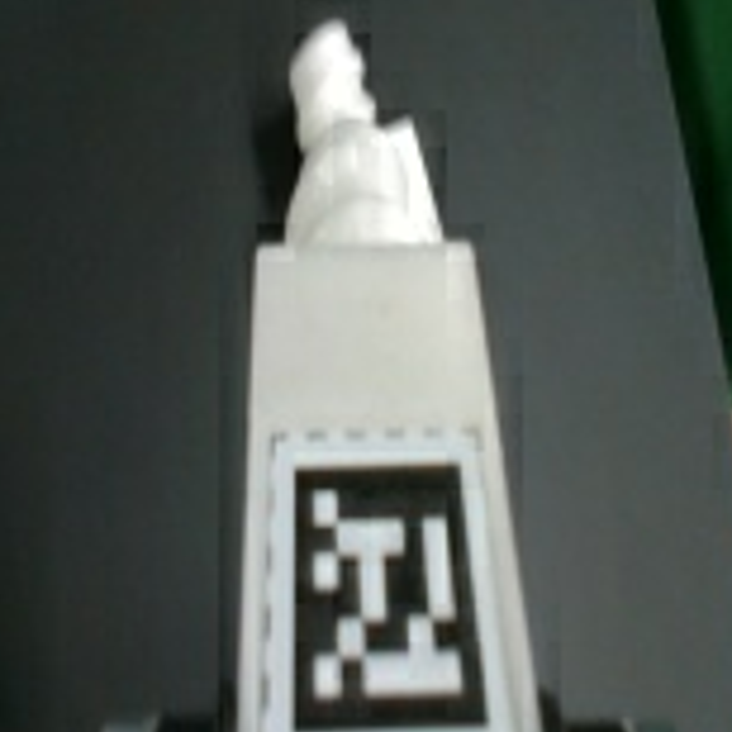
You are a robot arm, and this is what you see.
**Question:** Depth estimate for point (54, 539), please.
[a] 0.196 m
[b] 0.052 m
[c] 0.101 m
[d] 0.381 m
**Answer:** a

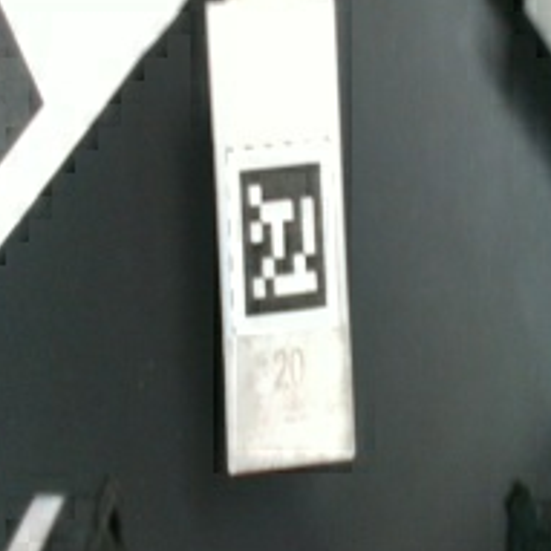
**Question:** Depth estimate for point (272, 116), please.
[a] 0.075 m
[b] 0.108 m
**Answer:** b

